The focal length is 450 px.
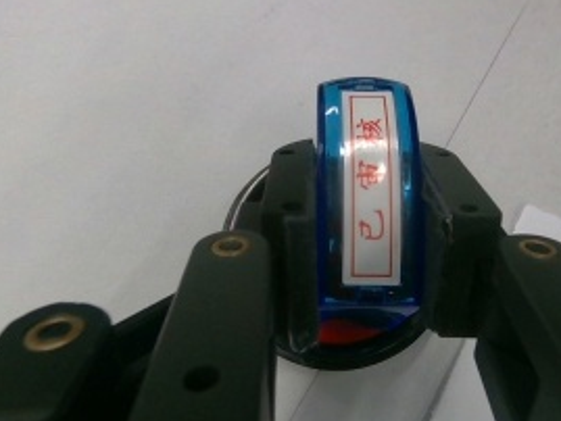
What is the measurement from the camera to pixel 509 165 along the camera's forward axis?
0.151 m

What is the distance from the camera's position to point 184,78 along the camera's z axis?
6.89 inches

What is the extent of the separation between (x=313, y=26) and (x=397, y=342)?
12.5cm

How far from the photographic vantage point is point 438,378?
0.420ft

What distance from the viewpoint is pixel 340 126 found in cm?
9.7

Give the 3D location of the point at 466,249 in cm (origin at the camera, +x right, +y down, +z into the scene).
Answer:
(3.4, 0.7, 8.0)

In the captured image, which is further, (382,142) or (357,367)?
(357,367)

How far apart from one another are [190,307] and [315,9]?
15.2 cm

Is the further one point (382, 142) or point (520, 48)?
point (520, 48)

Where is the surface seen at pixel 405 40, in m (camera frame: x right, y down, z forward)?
(0.049, -0.066, 0.174)

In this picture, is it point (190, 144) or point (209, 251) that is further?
point (190, 144)

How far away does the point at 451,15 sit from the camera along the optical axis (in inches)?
6.96

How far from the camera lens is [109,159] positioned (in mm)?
165

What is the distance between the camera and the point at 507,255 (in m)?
0.074

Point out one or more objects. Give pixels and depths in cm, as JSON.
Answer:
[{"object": "blue stamp", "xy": [363, 196], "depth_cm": 9.2}]

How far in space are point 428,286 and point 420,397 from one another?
5.5 centimetres

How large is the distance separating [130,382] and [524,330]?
59mm

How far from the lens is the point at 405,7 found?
0.180 m
